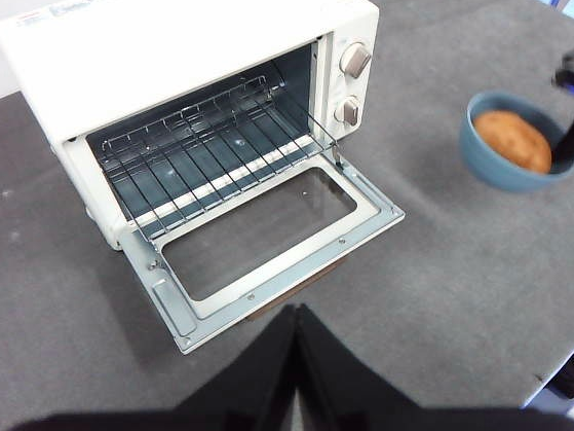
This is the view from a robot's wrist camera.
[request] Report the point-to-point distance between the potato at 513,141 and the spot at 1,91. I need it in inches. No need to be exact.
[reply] 28
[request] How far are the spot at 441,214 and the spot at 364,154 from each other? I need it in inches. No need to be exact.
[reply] 5
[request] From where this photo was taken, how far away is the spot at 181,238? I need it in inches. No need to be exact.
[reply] 23
